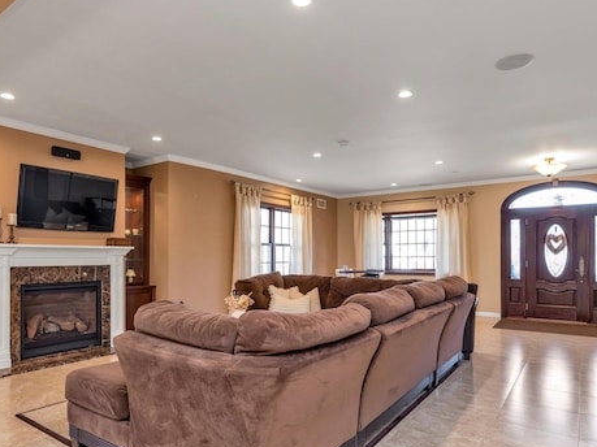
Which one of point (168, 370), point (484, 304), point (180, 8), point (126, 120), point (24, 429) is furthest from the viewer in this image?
point (484, 304)

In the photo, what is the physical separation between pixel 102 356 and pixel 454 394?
390cm

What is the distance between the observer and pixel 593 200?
697cm

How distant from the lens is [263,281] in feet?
18.0

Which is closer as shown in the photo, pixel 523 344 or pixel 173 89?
pixel 173 89

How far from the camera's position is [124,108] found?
4115 mm

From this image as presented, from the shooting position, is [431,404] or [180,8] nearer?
[180,8]

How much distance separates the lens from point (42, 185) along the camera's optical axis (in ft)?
15.4

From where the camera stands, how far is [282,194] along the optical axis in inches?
319

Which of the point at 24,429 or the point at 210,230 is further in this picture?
the point at 210,230

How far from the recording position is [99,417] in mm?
2364

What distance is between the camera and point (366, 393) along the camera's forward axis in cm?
240

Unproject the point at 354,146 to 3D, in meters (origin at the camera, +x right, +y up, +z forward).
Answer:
(0.73, 0.99, 5.43)

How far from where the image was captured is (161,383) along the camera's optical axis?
75.5 inches

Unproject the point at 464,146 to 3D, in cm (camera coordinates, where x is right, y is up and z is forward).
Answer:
(216, 99, 542)

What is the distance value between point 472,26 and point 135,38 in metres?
2.12

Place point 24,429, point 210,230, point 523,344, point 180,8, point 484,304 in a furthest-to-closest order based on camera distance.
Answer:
point 484,304
point 210,230
point 523,344
point 24,429
point 180,8

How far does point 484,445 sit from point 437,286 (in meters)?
1.24

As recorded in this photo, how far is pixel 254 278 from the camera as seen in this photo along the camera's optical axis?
546 cm

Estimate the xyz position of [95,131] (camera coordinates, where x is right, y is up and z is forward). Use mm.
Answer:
(-2319, 1043, 4905)

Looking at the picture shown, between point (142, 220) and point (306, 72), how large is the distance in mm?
3850

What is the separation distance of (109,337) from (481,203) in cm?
667

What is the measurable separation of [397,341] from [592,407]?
1.96 m
